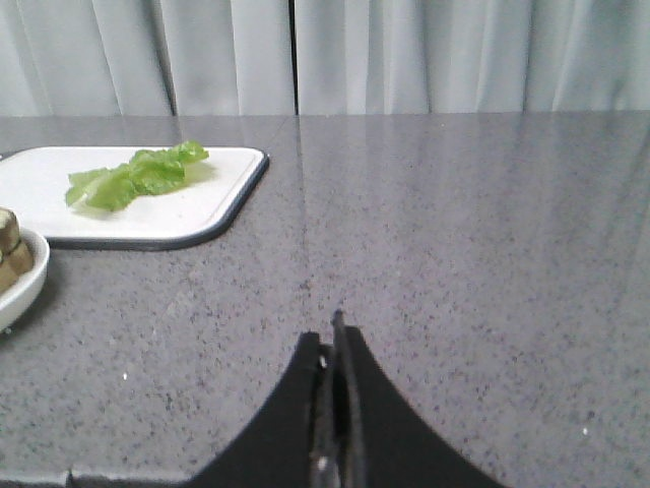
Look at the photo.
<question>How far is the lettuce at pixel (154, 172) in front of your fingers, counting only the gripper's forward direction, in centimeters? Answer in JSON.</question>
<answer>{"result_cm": 37.2}</answer>
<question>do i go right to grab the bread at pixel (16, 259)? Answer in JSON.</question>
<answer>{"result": false}</answer>
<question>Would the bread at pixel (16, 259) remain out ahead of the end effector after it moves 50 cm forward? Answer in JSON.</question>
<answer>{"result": false}</answer>
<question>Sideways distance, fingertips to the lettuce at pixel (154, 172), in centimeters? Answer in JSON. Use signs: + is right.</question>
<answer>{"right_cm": -16.6}</answer>
